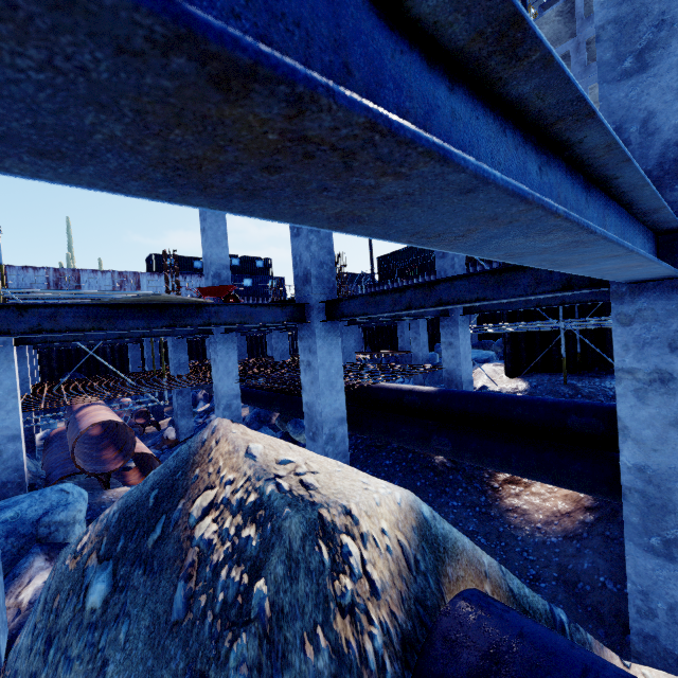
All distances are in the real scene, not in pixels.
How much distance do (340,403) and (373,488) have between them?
4.32 m

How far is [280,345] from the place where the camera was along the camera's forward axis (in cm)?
1727

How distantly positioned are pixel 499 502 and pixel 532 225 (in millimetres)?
7970

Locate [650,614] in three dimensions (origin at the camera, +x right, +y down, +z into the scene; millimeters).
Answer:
(2694, 2383, 2928)

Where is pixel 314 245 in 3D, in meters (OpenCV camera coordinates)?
(-0.47, -1.77, 6.39)

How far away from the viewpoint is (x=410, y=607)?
6.82ft

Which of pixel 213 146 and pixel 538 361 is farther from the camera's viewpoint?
pixel 538 361

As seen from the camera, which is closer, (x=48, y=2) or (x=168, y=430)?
(x=48, y=2)

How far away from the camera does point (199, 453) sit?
99.4 inches

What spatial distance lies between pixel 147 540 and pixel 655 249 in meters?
4.31

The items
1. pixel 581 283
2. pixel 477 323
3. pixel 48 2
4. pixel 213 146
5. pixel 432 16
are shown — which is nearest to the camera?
pixel 48 2

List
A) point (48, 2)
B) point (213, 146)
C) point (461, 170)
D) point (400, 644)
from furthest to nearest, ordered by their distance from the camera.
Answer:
1. point (400, 644)
2. point (461, 170)
3. point (213, 146)
4. point (48, 2)

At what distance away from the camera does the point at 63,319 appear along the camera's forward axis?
4199 millimetres

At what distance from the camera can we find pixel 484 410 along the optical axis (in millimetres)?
6395

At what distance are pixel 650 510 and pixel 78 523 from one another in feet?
25.7

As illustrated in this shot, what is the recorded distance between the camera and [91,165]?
411mm

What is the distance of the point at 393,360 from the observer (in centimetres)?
2544

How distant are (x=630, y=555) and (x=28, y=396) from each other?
14344 mm

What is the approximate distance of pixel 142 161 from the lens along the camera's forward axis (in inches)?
16.1

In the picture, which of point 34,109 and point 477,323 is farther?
point 477,323

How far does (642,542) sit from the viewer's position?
294cm

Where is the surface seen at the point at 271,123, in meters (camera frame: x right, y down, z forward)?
(-0.07, -0.23, 0.35)

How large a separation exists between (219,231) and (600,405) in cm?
1016
